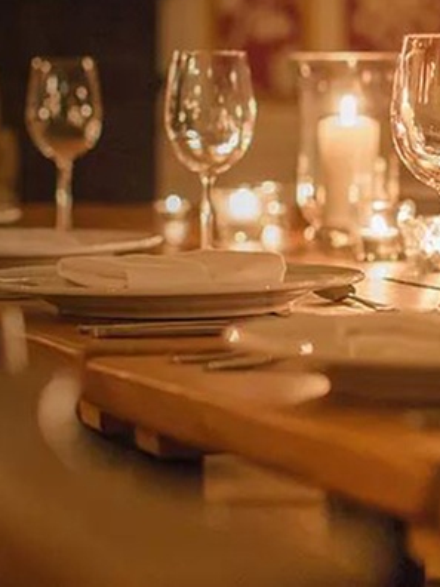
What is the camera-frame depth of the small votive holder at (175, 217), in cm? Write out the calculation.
Opposite edges: (174, 192), (174, 249)
Real size across the view ≈ 6.2 cm
Size in the image = 249 - 192 = 57 px
Focal length ≈ 3000 px
Depth = focal length * real size / size in the image = 3000 * 6.2 / 57 = 326.3 cm
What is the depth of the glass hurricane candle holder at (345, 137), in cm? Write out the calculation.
Opposite edges: (343, 51), (348, 246)
Real size across the view ≈ 19.1 cm
Size in the image = sqrt((348 - 343)^2 + (246 - 51)^2) = 195 px
Depth = focal length * real size / size in the image = 3000 * 19.1 / 195 = 293.8 cm
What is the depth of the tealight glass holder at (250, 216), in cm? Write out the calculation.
Opposite edges: (214, 215), (288, 215)
Real size across the view ≈ 7.4 cm
Size in the image = 288 - 214 = 74 px
Depth = focal length * real size / size in the image = 3000 * 7.4 / 74 = 300.0 cm
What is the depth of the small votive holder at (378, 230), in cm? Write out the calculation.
Opposite edges: (378, 199), (378, 261)
Real size across the view ≈ 5.7 cm
Size in the image = 261 - 199 = 62 px
Depth = focal length * real size / size in the image = 3000 * 5.7 / 62 = 275.8 cm
